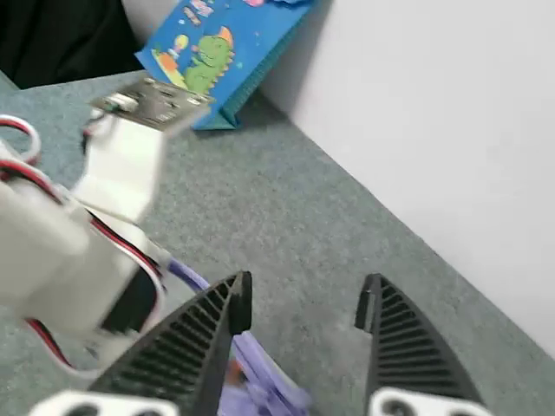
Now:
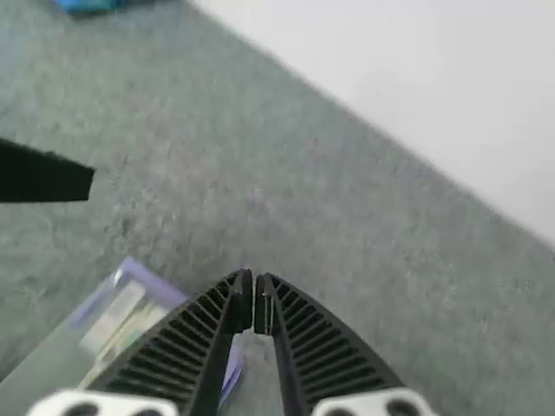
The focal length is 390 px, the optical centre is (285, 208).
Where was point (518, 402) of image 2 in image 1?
out of view
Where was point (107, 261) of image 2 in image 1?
hidden
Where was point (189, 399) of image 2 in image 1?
on the gripper
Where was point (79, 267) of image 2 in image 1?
hidden
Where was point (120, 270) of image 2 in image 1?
hidden
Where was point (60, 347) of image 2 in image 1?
out of view
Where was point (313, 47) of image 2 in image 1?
[411, 188]
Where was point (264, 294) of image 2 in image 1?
on the gripper
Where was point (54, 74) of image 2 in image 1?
[172, 185]
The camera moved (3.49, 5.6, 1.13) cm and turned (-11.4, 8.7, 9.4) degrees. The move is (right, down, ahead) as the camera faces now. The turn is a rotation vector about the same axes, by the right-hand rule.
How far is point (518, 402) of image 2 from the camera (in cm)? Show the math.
In image 1: out of view, so can't triangulate
Depth by eye ≈ 34.2 cm
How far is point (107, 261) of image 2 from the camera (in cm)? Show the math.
In image 1: hidden, so can't triangulate
Depth by eye ≈ 32.9 cm
